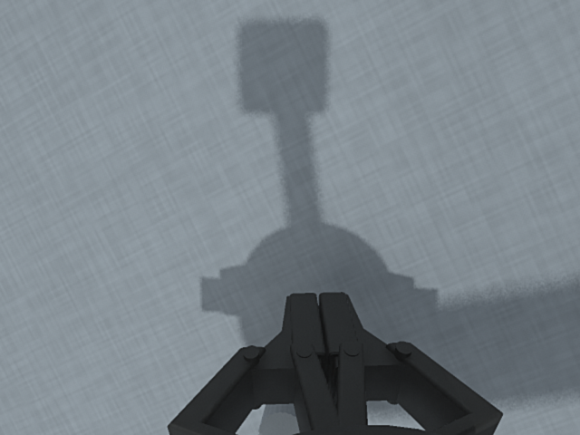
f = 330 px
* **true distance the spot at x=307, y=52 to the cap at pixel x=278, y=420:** 146 millimeters.
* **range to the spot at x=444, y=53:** 132 millimeters.
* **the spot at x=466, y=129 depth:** 133 millimeters.
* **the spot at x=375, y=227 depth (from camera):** 140 millimeters.
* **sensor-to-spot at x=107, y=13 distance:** 145 millimeters.
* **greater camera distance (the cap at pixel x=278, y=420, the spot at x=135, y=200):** The spot at x=135, y=200.
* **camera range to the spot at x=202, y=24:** 141 millimeters.
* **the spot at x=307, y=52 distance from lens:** 137 millimeters.
